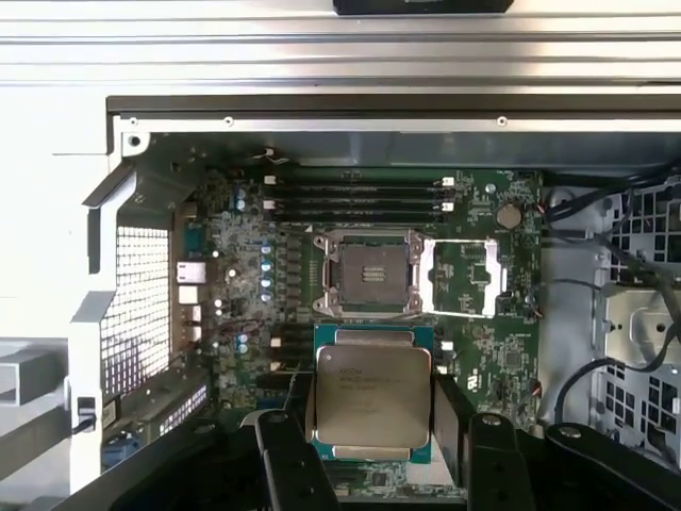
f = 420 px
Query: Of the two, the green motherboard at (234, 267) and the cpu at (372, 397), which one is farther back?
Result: the green motherboard
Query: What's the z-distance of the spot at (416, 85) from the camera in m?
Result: 0.376 m
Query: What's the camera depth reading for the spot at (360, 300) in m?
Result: 0.363 m
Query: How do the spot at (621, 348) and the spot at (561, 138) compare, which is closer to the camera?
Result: the spot at (561, 138)
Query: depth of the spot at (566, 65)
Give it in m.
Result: 0.370 m
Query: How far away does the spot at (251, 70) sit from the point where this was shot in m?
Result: 0.384 m
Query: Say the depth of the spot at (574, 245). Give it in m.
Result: 0.374 m
